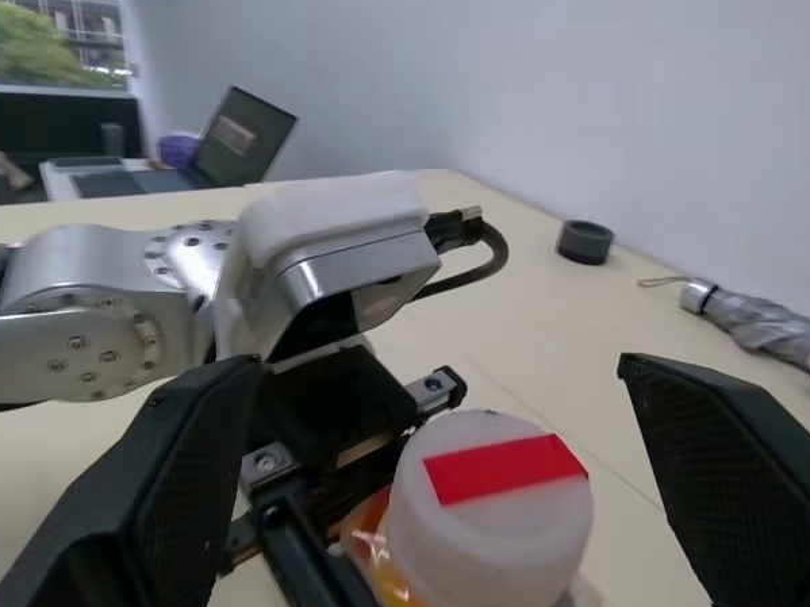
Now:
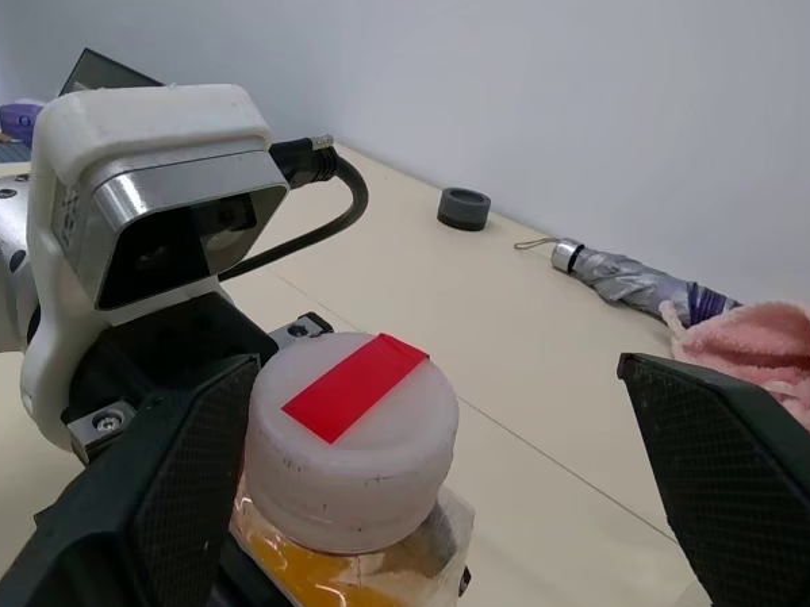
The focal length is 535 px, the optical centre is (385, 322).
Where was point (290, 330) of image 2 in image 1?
[426, 383]
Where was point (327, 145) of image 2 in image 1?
[476, 215]
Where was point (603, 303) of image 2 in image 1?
[740, 350]
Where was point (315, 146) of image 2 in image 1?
[465, 217]
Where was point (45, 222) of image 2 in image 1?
[233, 288]
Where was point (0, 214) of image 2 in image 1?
[187, 260]
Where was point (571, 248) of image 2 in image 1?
[703, 288]
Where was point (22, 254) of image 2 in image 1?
[202, 299]
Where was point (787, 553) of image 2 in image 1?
on the gripper
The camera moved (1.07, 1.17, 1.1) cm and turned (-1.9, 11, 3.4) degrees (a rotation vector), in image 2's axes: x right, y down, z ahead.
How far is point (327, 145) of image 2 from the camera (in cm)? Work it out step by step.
In image 1: (476, 215)
Lens distortion: small
Without the rotation = (476, 215) rotated by (1.9, -11, -3.4) degrees = (366, 196)
Shift in y = 196 − 145 = 51 px
Pixels from centre = 196 − 322 = -126 px
Depth = (focal length × move down − pixels from centre × move ahead) ÷ shift = (535 × 1.17 − (-126) × 1.1) ÷ 51 = (625.95 − (-138.6)) ÷ 51 = 764.55 ÷ 51 = 15.0 cm
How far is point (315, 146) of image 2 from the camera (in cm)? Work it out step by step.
In image 1: (465, 217)
Lens distortion: small
Without the rotation = (465, 217) rotated by (1.9, -11, -3.4) degrees = (355, 198)
Shift in y = 198 − 146 = 52 px
Pixels from centre = 198 − 322 = -124 px
Depth = (focal length × move down − pixels from centre × move ahead) ÷ shift = (535 × 1.17 − (-124) × 1.1) ÷ 52 = (625.95 − (-136.4)) ÷ 52 = 762.35 ÷ 52 = 14.7 cm
